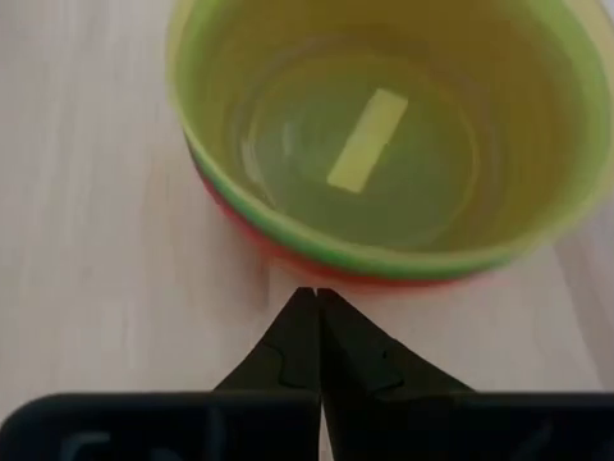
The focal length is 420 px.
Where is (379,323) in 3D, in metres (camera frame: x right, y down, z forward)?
(0.025, 0.033, 0.148)

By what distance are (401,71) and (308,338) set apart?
0.116m

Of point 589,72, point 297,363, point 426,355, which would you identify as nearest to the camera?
point 297,363

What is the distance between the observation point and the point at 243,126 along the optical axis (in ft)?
0.477

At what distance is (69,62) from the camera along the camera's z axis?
0.598 ft

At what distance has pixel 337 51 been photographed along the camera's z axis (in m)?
0.152

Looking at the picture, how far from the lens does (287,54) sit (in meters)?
0.147

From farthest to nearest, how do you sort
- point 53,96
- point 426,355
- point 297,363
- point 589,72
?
point 53,96 → point 426,355 → point 589,72 → point 297,363

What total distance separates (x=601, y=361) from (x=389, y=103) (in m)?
0.118

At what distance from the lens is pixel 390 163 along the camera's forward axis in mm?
152

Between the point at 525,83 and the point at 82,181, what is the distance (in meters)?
0.164

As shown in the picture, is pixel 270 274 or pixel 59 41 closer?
pixel 270 274

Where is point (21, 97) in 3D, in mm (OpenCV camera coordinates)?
(-126, -58, 173)

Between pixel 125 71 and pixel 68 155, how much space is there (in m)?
0.049

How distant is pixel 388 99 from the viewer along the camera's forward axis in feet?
0.506

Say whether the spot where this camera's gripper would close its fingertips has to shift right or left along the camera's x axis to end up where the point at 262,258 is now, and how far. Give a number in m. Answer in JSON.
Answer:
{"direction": "left", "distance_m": 0.020}

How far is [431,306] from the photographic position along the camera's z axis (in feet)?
0.498

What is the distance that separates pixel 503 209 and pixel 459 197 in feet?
0.050

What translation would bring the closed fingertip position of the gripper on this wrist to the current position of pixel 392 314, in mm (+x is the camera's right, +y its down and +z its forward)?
(26, 11, 40)

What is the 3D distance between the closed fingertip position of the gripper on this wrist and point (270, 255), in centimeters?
4.8

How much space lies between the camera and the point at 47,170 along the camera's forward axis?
16.0cm

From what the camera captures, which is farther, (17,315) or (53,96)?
(53,96)

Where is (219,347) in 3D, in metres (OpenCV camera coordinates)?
(-0.030, 0.040, 0.139)

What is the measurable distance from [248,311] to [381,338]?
7.7 centimetres

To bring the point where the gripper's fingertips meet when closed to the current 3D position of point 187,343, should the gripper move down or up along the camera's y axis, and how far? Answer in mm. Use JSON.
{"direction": "down", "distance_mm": 19}

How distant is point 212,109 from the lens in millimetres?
134
